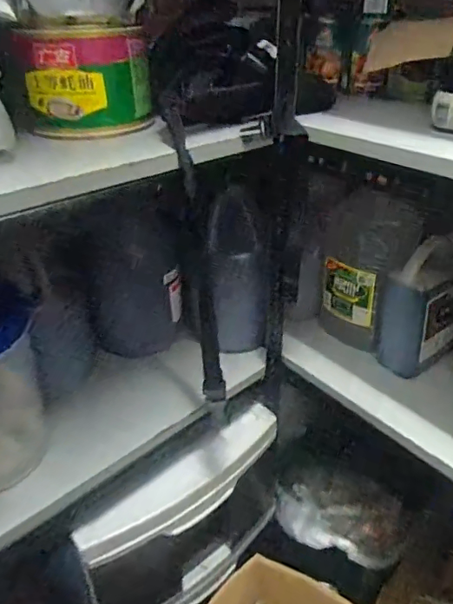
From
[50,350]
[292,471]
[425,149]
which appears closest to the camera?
[425,149]

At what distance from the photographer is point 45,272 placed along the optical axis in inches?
24.45

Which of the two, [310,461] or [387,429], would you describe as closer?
[387,429]

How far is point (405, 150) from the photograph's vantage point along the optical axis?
1.910ft

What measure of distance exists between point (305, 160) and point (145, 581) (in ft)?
2.23

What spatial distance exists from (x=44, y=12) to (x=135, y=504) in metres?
0.63

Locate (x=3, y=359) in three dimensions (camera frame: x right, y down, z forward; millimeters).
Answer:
(-249, 61, 596)

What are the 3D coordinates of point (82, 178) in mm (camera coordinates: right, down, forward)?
(-147, -130, 516)

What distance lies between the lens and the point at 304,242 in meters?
0.79

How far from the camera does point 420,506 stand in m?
1.18

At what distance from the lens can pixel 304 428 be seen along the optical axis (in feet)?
3.85

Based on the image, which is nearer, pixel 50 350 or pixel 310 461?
pixel 50 350

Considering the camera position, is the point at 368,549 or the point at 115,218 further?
the point at 368,549

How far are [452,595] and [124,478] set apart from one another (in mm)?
838

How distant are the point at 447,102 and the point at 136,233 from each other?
449 millimetres

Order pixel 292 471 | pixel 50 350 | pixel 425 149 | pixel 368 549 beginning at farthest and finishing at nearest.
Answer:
pixel 292 471
pixel 368 549
pixel 50 350
pixel 425 149

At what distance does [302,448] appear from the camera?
1176mm

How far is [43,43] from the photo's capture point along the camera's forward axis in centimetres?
51.8

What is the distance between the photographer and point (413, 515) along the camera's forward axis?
3.871 ft

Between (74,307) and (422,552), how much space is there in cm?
97.6

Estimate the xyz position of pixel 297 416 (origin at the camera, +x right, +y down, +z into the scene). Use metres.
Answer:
(0.166, 0.257, 1.170)

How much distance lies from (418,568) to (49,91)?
1.21m

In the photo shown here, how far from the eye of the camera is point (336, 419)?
1.20 metres
